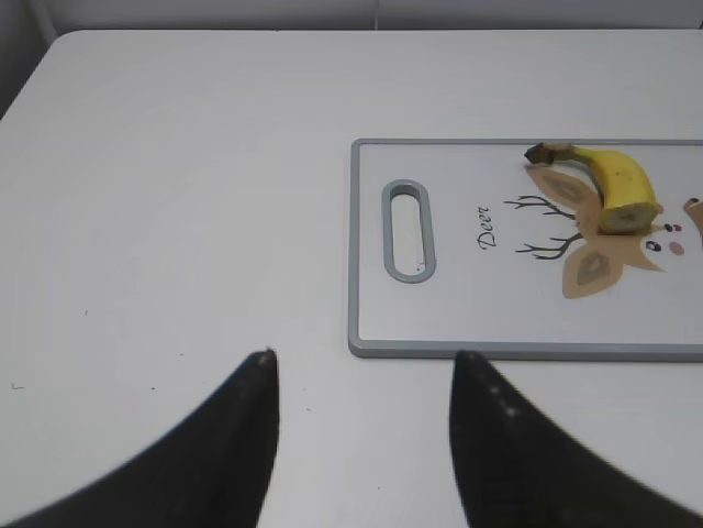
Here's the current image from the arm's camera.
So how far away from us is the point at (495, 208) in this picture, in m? 0.457
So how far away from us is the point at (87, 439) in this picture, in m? 0.338
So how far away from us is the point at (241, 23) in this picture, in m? 0.675
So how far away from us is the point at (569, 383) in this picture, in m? 0.363
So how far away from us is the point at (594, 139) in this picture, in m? 0.519
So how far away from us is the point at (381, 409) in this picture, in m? 0.349
